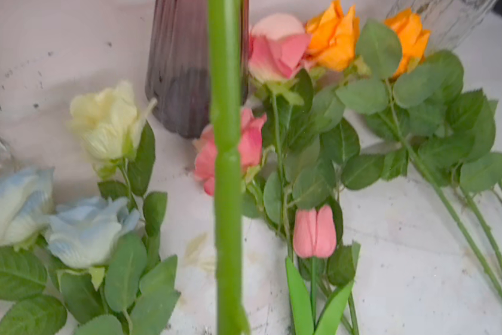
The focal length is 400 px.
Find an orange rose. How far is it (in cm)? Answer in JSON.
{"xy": [334, 31], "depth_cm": 37.9}
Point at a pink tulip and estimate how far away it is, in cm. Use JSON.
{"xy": [314, 230], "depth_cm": 34.4}
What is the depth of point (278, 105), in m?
0.399
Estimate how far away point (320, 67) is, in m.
0.413
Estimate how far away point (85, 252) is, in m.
0.302
